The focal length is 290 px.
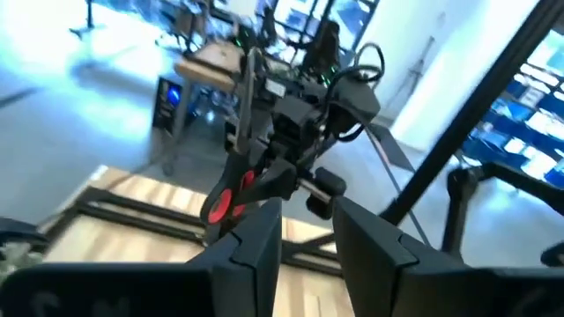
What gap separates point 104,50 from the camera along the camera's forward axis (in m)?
3.597

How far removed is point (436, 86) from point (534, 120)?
165.7 centimetres

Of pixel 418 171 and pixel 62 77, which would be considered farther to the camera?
pixel 62 77

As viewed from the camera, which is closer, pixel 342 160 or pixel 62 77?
pixel 62 77

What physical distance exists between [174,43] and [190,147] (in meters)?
3.074

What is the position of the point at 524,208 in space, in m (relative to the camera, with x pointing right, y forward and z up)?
(4.050, 4.742, -0.796)

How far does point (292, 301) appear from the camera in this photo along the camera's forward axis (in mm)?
700

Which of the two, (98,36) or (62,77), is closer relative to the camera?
(62,77)

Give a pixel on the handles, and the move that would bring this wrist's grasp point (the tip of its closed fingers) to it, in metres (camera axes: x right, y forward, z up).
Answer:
(225,201), offset (-0.077, 0.216, -0.027)

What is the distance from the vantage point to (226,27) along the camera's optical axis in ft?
10.364

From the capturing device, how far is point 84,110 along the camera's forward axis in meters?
2.448

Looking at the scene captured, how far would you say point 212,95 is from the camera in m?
3.230

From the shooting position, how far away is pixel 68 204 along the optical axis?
67.4 centimetres

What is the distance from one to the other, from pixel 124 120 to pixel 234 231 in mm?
2904

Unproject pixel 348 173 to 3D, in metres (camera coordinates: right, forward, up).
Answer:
(0.795, 3.519, -0.148)

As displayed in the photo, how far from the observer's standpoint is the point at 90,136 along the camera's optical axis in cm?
221.3

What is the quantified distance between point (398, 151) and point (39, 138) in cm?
471.6

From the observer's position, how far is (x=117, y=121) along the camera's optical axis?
2519mm
